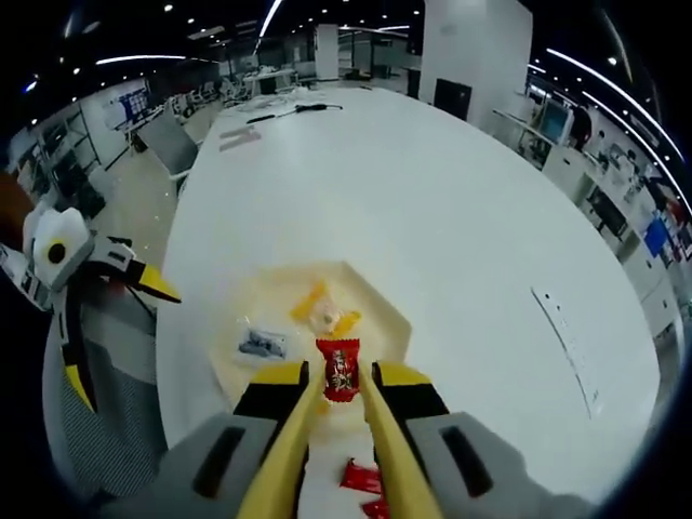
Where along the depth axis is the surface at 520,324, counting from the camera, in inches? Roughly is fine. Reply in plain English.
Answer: The distance between the lens and the surface at 520,324 is 10 in.
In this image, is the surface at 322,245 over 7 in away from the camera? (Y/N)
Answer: Y.
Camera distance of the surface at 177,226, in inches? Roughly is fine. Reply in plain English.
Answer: The estimated depth of the surface at 177,226 from the camera is 15 in.
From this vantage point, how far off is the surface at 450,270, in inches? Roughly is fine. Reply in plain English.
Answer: The depth of the surface at 450,270 is 12 in.
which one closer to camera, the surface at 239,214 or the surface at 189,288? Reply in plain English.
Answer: In the depth comparison of the surface at 239,214 and the surface at 189,288, the closer one is the surface at 189,288.
